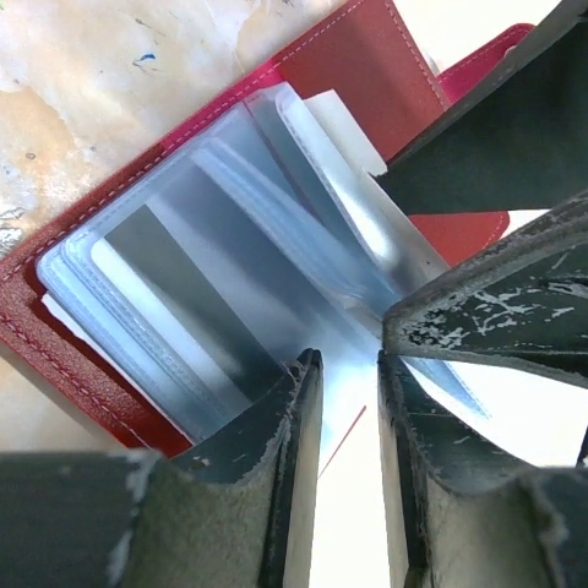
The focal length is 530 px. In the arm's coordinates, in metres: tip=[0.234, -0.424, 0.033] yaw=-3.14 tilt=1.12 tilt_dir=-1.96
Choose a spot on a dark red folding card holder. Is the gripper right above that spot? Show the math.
Dark red folding card holder: pixel (355, 55)
Where the gripper would land: (327, 362)
Offset right in the picture ≈ 0.013 m
Offset up in the picture ≈ 0.104 m
Picture right, in the arm's axes = (cos(yaw), sin(yaw)) = (cos(-3.14), sin(-3.14)) = (-1.000, -0.002)
Picture up, in the arm's axes = (-sin(yaw), cos(yaw)) = (0.002, -1.000)
Move = offset right * picture right + offset up * picture up = 0.013 * (-1.000, -0.002) + 0.104 * (0.002, -1.000) = (-0.013, -0.104) m
Target = tip + move = (0.234, -0.424) + (-0.013, -0.104) = (0.221, -0.528) m
Length of the move = sqrt((-0.013)^2 + (-0.104)^2) = 0.105 m
Lined up (within 0.02 m)? 0.105 >= 0.02, so no
